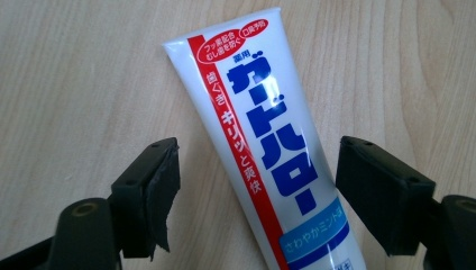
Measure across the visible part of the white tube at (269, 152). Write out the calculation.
Real size: about 4.3 cm
Opposite edges: (226, 168), (318, 136)
Apparent size = sqrt((318 - 226)^2 + (168 - 136)^2) = 97 px
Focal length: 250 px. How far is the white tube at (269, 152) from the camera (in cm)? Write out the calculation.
Distance = focal length * real size / apparent size = 250 * 4.3 / 97 = 11.1 cm
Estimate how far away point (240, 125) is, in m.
0.10
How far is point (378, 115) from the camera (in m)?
0.14
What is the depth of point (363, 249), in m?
0.14
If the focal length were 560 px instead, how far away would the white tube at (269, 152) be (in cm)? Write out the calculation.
Distance = focal length * real size / apparent size = 560 * 4.3 / 97 = 24.8 cm
